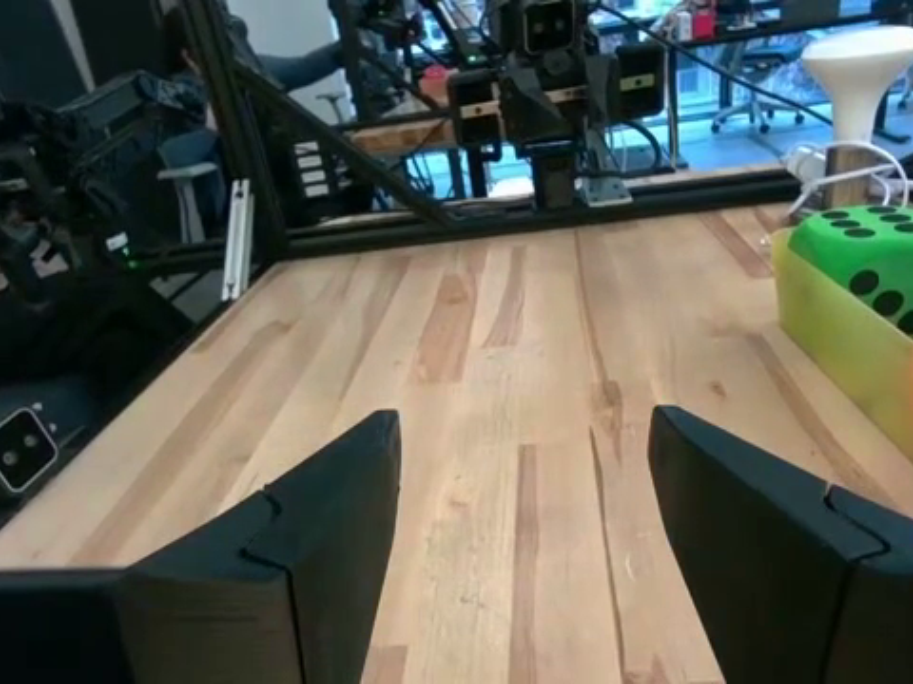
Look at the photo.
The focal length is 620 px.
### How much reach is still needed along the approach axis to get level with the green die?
Roughly 10 inches

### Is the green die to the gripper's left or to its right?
Right

